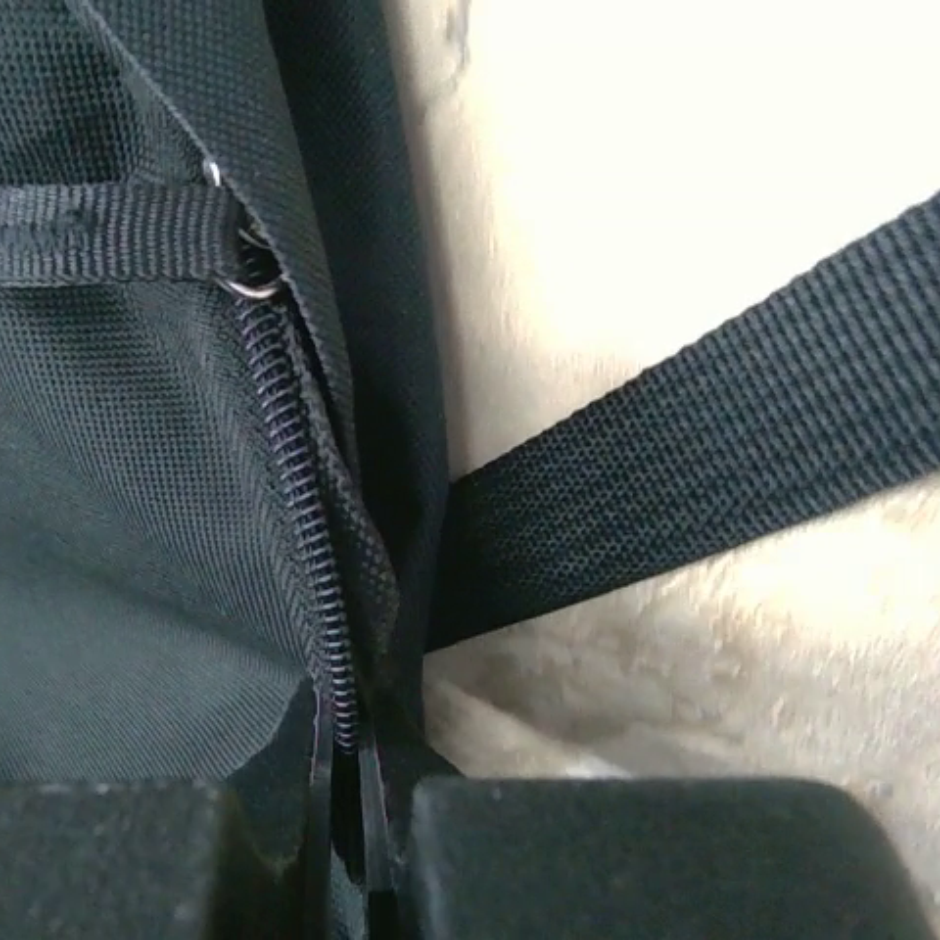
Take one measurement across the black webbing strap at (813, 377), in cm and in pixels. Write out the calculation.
Real size ~ 2.4 cm
Edges: (769, 298), (878, 491)
Apparent size = sqrt((878 - 769)**2 + (491 - 298)**2) = 222 px
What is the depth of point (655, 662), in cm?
12.3
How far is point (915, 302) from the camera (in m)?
0.084
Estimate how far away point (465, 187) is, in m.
0.114
